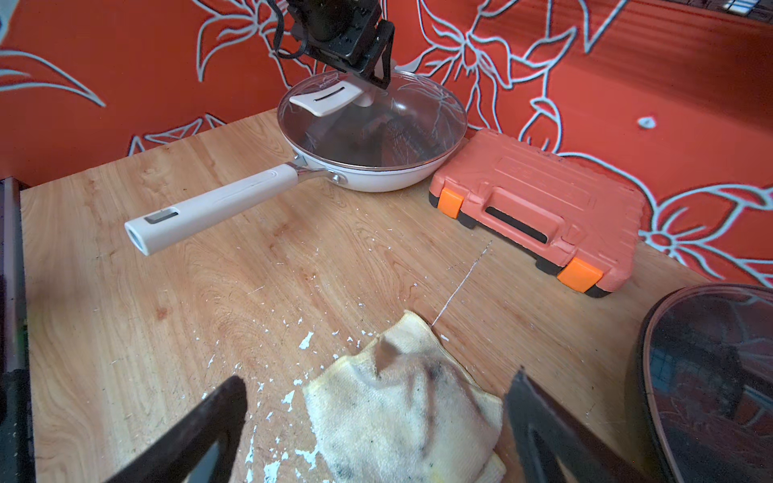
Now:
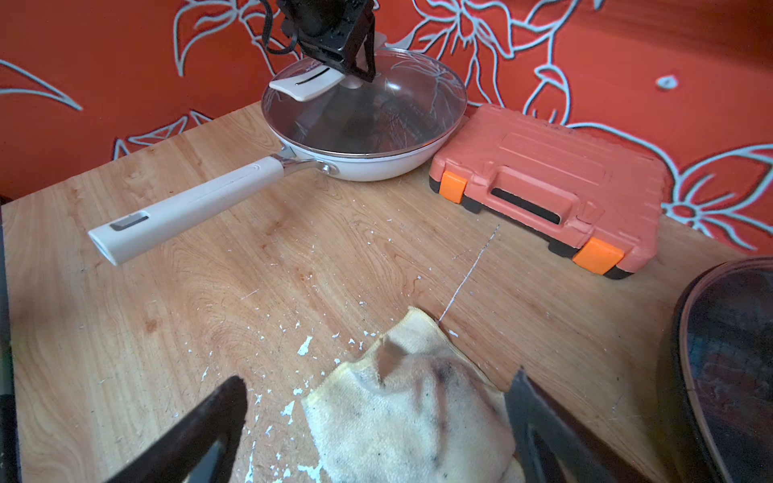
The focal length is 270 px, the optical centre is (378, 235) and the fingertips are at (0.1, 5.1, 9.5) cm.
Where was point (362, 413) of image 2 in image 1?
[358, 404]
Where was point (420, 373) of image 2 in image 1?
[413, 369]
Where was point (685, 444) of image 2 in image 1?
[646, 450]
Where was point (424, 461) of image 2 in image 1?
[413, 450]
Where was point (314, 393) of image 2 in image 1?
[315, 382]
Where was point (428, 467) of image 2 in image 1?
[416, 456]
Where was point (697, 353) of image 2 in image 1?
[668, 370]
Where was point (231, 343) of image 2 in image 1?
[237, 334]
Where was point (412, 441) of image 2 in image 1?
[402, 431]
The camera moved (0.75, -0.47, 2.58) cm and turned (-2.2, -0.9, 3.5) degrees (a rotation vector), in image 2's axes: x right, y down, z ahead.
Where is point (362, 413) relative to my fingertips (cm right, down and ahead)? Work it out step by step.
Match in image 1: (358, 404)
Lens distortion: small
Corrected for the turn = (358, 404) rotated by (2.2, 0.9, -3.5) degrees = (372, 391)
Parallax in y = 391 - 413 = -22 px
Pixels from centre = 391 - 235 = 156 px
Depth = (focal length · move down - pixels from centre · move ahead) / parallax = (270 · (-0.47) - 156 · 2.58) / (-22) = (-126.9 - 402.48) / (-22) = -529.38 / (-22) = 24.1 cm
Right of the camera ≈ -1.4 cm
Down from the camera ≈ 14.9 cm
Offset = (right, down, depth) - fingertips = (-1.4, 14.9, 24.1) - (0.1, 5.1, 9.5) = (-1.5, 9.8, 14.6) cm
Between the fingers? no
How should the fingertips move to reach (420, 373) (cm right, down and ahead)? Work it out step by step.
Match in image 1: (413, 369)
Lens distortion: small
Corrected for the turn = (413, 369) rotated by (2.2, 0.9, -3.5) degrees = (424, 354)
Parallax in y = 354 - 373 = -19 px
Pixels from centre = 354 - 235 = 119 px
Depth = (focal length · move down - pixels from centre · move ahead) / parallax = (270 · (-0.47) - 119 · 2.58) / (-19) = (-126.9 - 307.02) / (-19) = -433.92 / (-19) = 22.8 cm
Right of the camera ≈ 3.6 cm
Down from the camera ≈ 10.9 cm
Offset = (right, down, depth) - fingertips = (3.6, 10.9, 22.8) - (0.1, 5.1, 9.5) = (3.5, 5.8, 13.3) cm
Between the fingers? no
